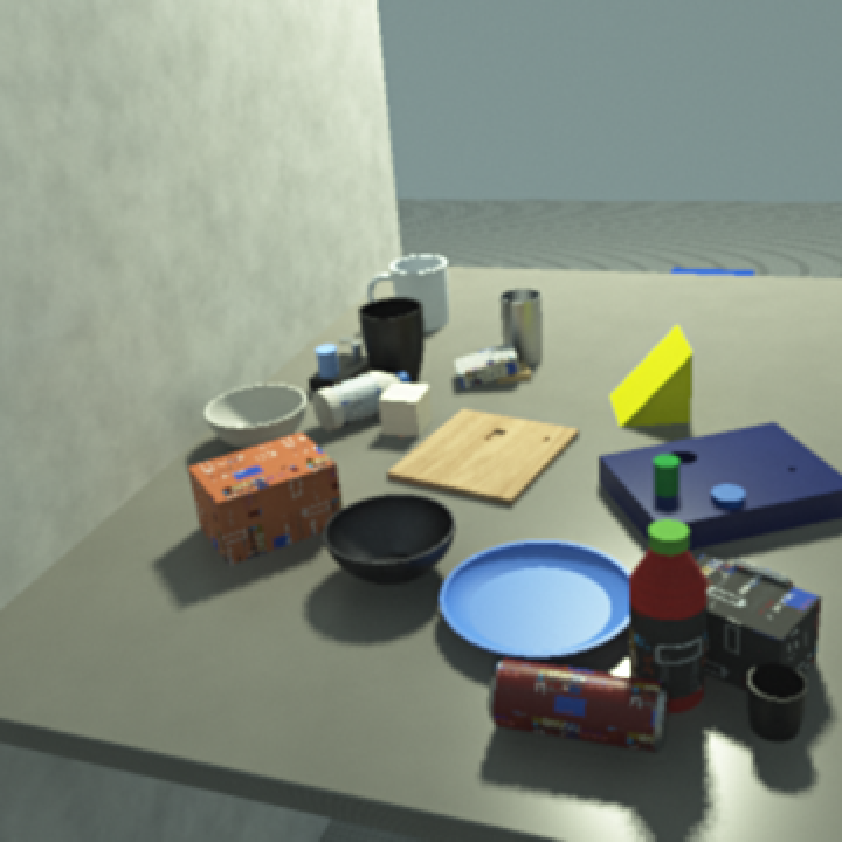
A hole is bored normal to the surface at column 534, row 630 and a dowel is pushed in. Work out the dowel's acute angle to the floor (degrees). around 90°
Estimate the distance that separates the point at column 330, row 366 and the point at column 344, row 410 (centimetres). around 14 centimetres
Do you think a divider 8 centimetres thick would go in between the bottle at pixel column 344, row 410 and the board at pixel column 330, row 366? no
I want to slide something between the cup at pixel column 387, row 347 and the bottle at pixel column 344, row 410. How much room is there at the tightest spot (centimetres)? around 2 centimetres
